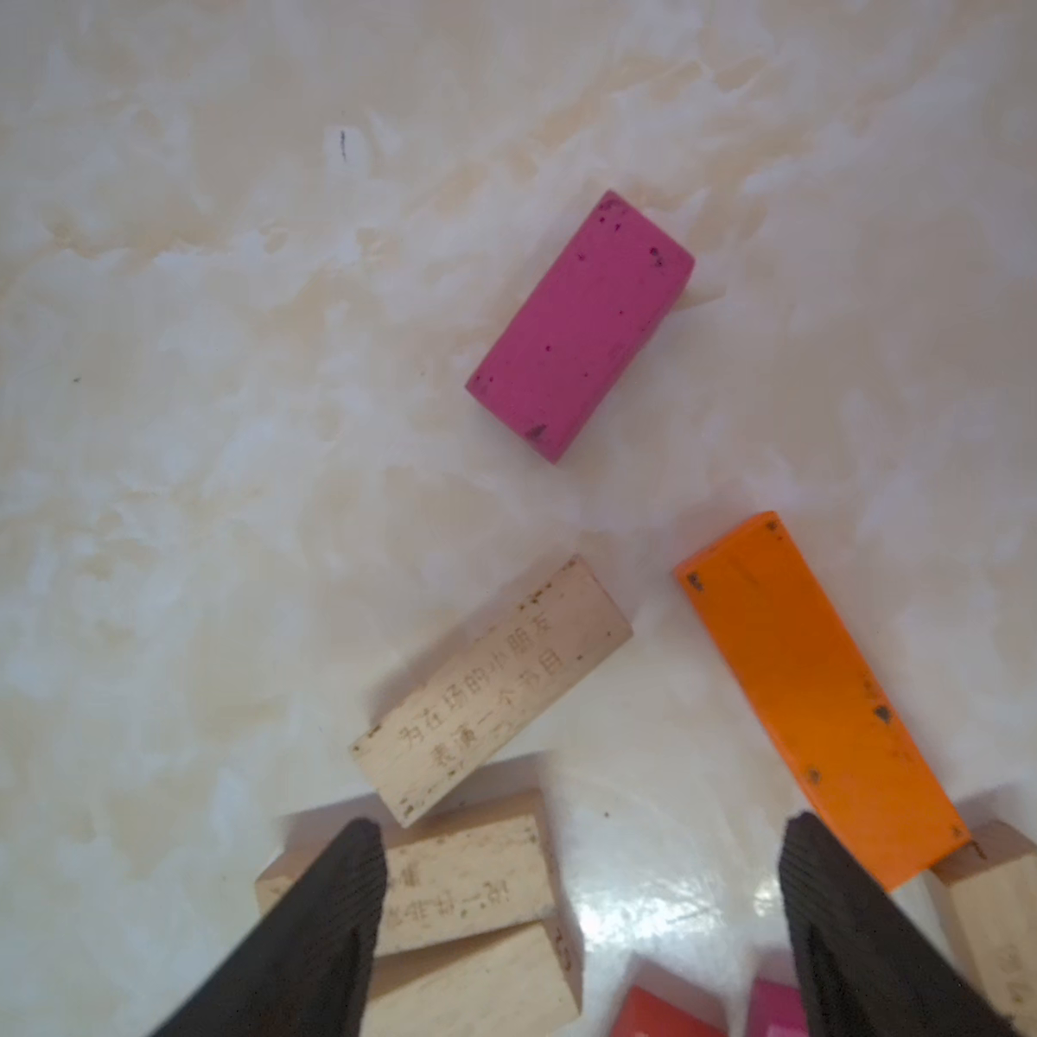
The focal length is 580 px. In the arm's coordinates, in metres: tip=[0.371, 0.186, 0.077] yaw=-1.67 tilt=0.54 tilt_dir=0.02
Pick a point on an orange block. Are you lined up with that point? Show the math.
Orange block: pixel (824, 710)
Where the gripper would land: (593, 734)
Gap right in the image: about 0.057 m
Gap up in the image: about 0.011 m
Image right, in the arm's axes = (cos(yaw), sin(yaw)) = (cos(-1.67), sin(-1.67)) = (-0.099, -0.995)
Image up, in the arm's axes = (-sin(yaw), cos(yaw)) = (0.995, -0.099)
Move = gap right * image right + gap up * image up = 0.057 * (-0.099, -0.995) + 0.011 * (0.995, -0.099) = (0.005, -0.058) m
Target = tip + move = (0.371, 0.186) + (0.005, -0.058) = (0.376, 0.128) m
Length of the move = sqrt(0.005^2 + (-0.058)^2) = 0.058 m
Lined up (within 0.02 m)? 0.058 >= 0.02, so no
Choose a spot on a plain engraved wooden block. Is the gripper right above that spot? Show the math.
Plain engraved wooden block: pixel (548, 642)
Where the gripper would land: (593, 734)
Gap right in the image: about -0.011 m
Gap up in the image: about 0.025 m
Image right, in the arm's axes = (cos(yaw), sin(yaw)) = (cos(-1.67), sin(-1.67)) = (-0.099, -0.995)
Image up, in the arm's axes = (-sin(yaw), cos(yaw)) = (0.995, -0.099)
Move = gap right * image right + gap up * image up = -0.011 * (-0.099, -0.995) + 0.025 * (0.995, -0.099) = (0.026, 0.008) m
Target = tip + move = (0.371, 0.186) + (0.026, 0.008) = (0.397, 0.194) m
Length of the move = sqrt(0.026^2 + 0.008^2) = 0.027 m
Lined up (within 0.02 m)? 0.027 >= 0.02, so no
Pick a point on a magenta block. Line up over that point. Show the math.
Magenta block: pixel (606, 293)
Where the gripper would land: (593, 734)
Gap right in the image: about 0.003 m
Gap up in the image: about 0.108 m
Image right, in the arm's axes = (cos(yaw), sin(yaw)) = (cos(-1.67), sin(-1.67)) = (-0.099, -0.995)
Image up, in the arm's axes = (-sin(yaw), cos(yaw)) = (0.995, -0.099)
Move = gap right * image right + gap up * image up = 0.003 * (-0.099, -0.995) + 0.108 * (0.995, -0.099) = (0.107, -0.014) m
Target = tip + move = (0.371, 0.186) + (0.107, -0.014) = (0.478, 0.172) m
Length of the move = sqrt(0.107^2 + (-0.014)^2) = 0.108 m
Already lined up (within 0.02 m)? 0.108 >= 0.02, so no
